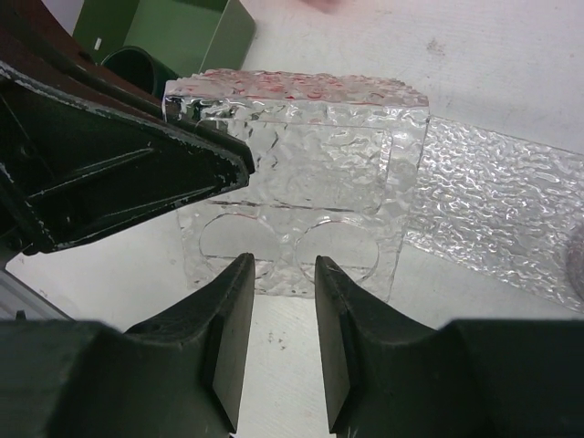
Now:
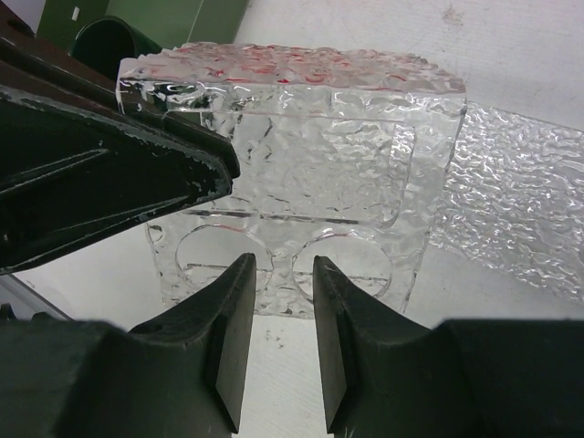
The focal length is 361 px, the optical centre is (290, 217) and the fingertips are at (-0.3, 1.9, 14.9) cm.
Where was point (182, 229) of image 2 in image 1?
[205, 217]
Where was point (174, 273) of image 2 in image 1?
[197, 256]
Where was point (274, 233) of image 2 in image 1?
[281, 219]
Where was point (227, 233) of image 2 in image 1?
[243, 220]
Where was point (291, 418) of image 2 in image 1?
[292, 417]
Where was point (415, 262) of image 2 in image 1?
[397, 244]
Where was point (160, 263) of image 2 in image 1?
[186, 247]
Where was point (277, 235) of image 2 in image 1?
[284, 221]
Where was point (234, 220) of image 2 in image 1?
[249, 209]
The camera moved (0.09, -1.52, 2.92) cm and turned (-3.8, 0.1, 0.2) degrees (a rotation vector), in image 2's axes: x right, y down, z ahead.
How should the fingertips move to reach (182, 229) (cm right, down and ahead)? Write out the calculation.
Match in image 1: (205, 217)
Lens distortion: small
With the camera's turn undone = (205, 217) rotated by (3.8, -0.1, -0.2) degrees = (204, 193)
Disparity in y = 193 - 229 = -36 px
Pixels from centre = 193 - 217 = -24 px
Depth = (focal length * move down - pixels from centre * move ahead) / disparity = (361 * (-1.52) - (-24) * 2.92) / (-36) = (-548.72 - (-70.08)) / (-36) = -478.64 / (-36) = 13.3 cm
Right of the camera = (x - centre x) * depth / focal length = (182 - 290) * 13.3 / 361 = -4.0 cm
Down from the camera = (y - centre y) * depth / focal length = (229 - 217) * 13.3 / 361 = 0.4 cm
From the fingertips = (right, down, depth) - fingertips = (-4.0, 0.4, 13.3) - (-0.3, 1.9, 14.9) = (-3.7, -1.5, -1.6) cm
Between the fingers? no
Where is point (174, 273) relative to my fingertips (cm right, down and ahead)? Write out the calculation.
Match in image 1: (197, 256)
Lens distortion: small
With the camera's turn undone = (197, 256) rotated by (3.8, -0.1, -0.2) degrees = (197, 232)
Disparity in y = 232 - 273 = -41 px
Pixels from centre = 232 - 217 = 15 px
Depth = (focal length * move down - pixels from centre * move ahead) / disparity = (361 * (-1.52) - 15 * 2.92) / (-41) = (-548.72 - 43.8) / (-41) = -592.52 / (-41) = 14.5 cm
Right of the camera = (x - centre x) * depth / focal length = (174 - 290) * 14.5 / 361 = -4.7 cm
Down from the camera = (y - centre y) * depth / focal length = (273 - 217) * 14.5 / 361 = 2.2 cm
From the fingertips = (right, down, depth) - fingertips = (-4.7, 2.2, 14.5) - (-0.3, 1.9, 14.9) = (-4.4, 0.3, -0.4) cm
Between the fingers? maybe
